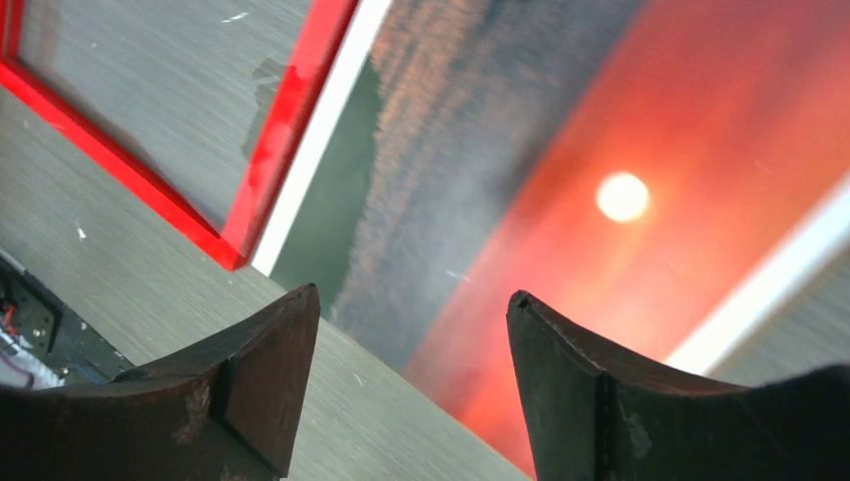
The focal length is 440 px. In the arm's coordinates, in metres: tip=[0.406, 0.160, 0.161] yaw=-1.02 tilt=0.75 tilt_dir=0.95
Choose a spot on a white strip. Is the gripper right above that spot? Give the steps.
White strip: at (816, 241)
Where the gripper would land: (490, 232)
Gap right in the picture ≈ 0.172 m
Gap up in the picture ≈ 0.006 m (as if seen from straight overhead; perspective puts the point's pixel below the landing spot)
Picture right, in the arm's axes = (cos(yaw), sin(yaw)) = (cos(-1.02), sin(-1.02)) = (0.523, -0.852)
Picture up, in the arm's axes = (-sin(yaw), cos(yaw)) = (0.852, 0.523)
Move = gap right × picture right + gap up × picture up = 0.172 × (0.523, -0.852) + 0.006 × (0.852, 0.523) = (0.095, -0.143) m
New position = tip + move = (0.406, 0.160) + (0.095, -0.143) = (0.501, 0.017) m
Distance to move = √(0.095² + (-0.143)²) = 0.172 m
Lined up (within 0.02 m)? 0.172 ≥ 0.02, so no
